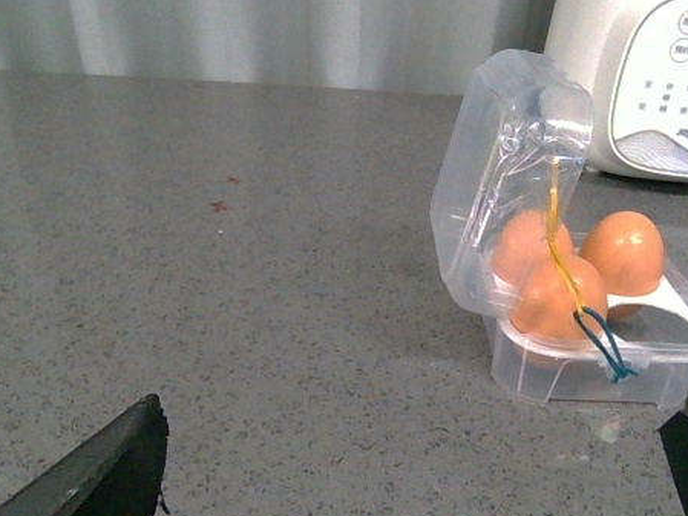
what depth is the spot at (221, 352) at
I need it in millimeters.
Approximately 297 millimeters.

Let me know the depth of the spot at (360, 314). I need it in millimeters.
Approximately 328 millimeters.

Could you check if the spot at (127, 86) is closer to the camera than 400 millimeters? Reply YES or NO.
NO.

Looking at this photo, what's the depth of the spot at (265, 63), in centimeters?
Approximately 72.1 centimeters.

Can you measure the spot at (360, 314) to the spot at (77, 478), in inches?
Approximately 10.0 inches.

